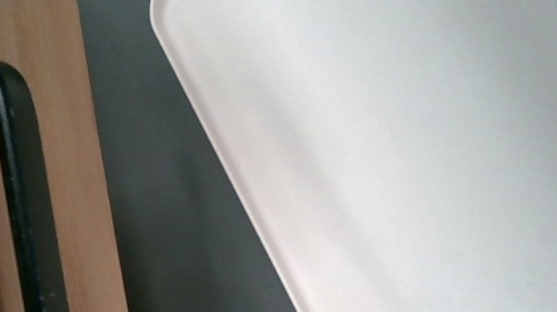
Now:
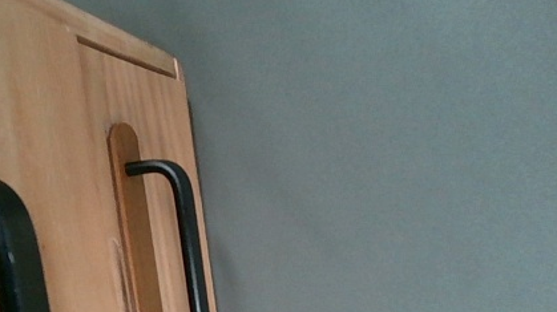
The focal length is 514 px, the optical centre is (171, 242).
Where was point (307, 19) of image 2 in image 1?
hidden
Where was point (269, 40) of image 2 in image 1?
out of view
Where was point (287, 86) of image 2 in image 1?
hidden
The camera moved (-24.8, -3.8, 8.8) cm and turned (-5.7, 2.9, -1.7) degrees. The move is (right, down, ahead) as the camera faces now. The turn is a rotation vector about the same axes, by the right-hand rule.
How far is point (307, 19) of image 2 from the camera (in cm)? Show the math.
Same point in image 1: hidden, so can't triangulate
Depth ≈ 34.8 cm
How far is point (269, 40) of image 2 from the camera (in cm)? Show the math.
Same point in image 1: out of view, so can't triangulate
Depth ≈ 35.9 cm
